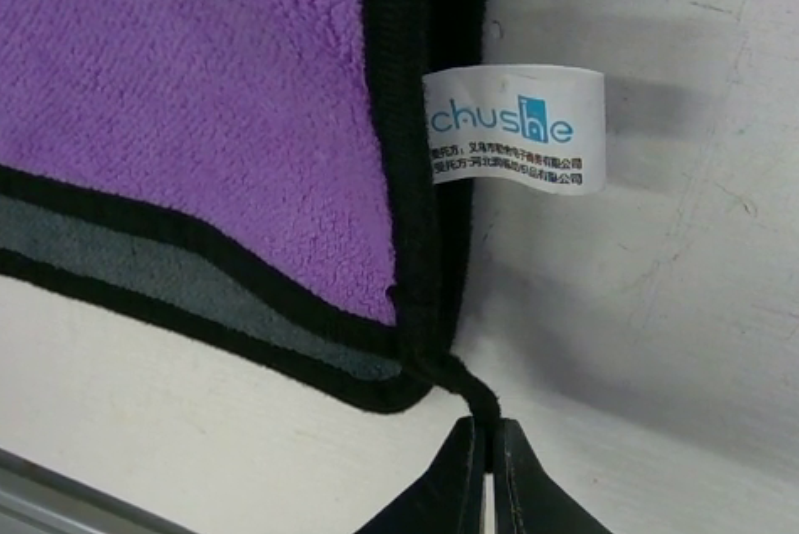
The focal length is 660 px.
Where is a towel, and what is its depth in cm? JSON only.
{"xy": [185, 125], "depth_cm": 14.9}
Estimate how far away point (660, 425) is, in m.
0.16
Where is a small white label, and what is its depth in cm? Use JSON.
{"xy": [518, 123], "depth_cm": 12.0}
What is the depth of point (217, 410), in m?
0.21
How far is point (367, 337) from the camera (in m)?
0.16
